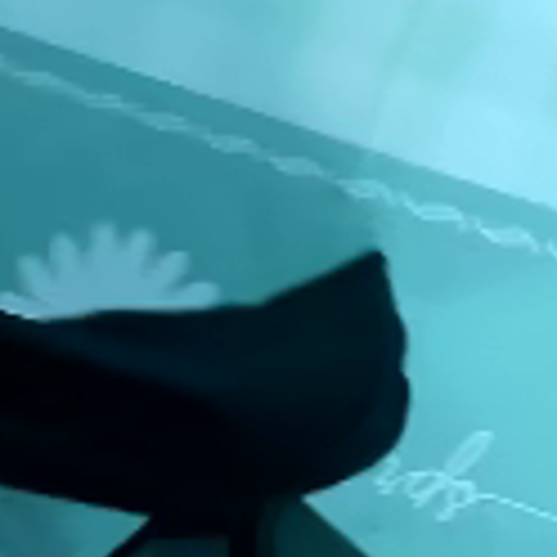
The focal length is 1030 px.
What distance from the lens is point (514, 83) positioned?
520 millimetres

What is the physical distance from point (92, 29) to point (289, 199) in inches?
5.67

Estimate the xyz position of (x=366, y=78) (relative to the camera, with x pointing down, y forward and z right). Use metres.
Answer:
(-0.102, 0.529, 0.044)

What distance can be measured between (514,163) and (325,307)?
0.116 metres

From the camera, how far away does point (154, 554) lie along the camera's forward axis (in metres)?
0.151

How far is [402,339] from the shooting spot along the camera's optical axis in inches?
19.67

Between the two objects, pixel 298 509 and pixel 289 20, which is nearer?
pixel 298 509

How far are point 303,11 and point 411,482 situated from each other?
0.247 m

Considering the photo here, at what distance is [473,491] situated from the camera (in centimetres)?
49.0

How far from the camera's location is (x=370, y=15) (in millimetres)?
535

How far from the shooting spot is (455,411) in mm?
494

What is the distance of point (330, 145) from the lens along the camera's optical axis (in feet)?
1.717

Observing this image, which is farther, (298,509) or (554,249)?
(554,249)

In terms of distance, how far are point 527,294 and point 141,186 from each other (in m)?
0.200

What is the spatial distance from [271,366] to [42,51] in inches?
8.24

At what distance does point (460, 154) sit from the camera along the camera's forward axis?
0.516m

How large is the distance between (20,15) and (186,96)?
0.348ft

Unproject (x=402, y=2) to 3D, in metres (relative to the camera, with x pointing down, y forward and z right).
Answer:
(-0.141, 0.534, 0.063)

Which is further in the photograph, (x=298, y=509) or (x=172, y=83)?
(x=172, y=83)

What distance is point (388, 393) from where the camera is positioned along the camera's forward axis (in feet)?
1.630

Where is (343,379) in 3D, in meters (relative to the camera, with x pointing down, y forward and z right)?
(0.049, 0.499, 0.031)
